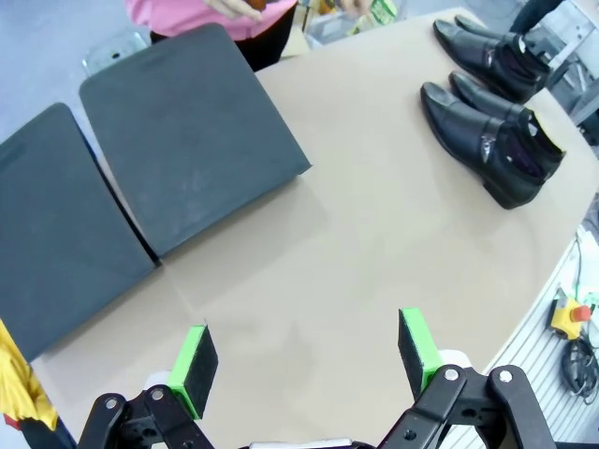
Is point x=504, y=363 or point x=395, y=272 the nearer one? point x=395, y=272
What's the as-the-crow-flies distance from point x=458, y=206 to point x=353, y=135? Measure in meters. approximately 0.204 meters
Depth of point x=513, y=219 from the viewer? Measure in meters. approximately 0.521 meters
